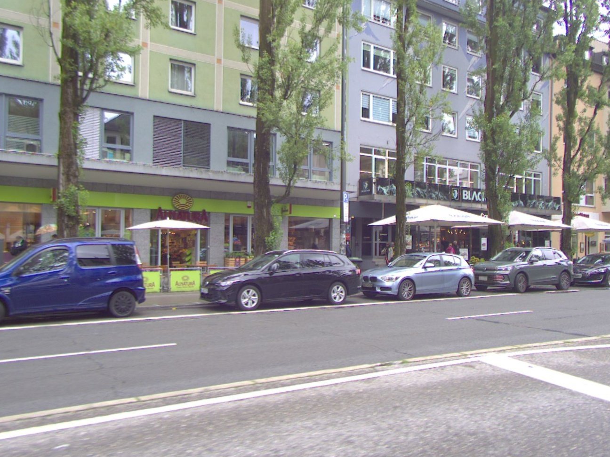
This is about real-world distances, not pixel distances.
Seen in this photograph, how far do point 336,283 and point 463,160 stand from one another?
79.7 feet

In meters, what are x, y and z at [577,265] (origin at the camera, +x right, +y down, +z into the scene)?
(11.82, 1.58, 20.90)

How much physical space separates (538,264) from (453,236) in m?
22.2

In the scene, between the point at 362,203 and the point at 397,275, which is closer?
the point at 397,275

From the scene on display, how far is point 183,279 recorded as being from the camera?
49.5 ft

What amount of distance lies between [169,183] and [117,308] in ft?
39.8

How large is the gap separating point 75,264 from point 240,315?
3622mm

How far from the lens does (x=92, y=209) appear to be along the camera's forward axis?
19540mm

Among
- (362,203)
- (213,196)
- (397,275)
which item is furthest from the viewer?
(362,203)

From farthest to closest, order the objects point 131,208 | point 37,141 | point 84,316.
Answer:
point 131,208
point 37,141
point 84,316

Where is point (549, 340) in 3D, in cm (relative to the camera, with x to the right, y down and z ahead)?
(358, 159, 701)

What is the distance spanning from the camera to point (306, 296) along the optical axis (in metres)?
13.7

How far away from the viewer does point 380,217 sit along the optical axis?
24.9 m

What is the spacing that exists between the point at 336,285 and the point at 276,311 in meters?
2.64

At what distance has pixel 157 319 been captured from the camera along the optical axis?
9.25 m

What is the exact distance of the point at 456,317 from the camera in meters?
9.98

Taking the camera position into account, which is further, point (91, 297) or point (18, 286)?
point (91, 297)

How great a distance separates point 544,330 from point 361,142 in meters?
20.5

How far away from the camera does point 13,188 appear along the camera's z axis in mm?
17840

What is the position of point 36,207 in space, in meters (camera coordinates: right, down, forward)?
(-11.25, -0.87, 18.76)

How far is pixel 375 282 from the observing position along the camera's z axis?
14.1 meters

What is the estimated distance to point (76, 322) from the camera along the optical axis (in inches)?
349
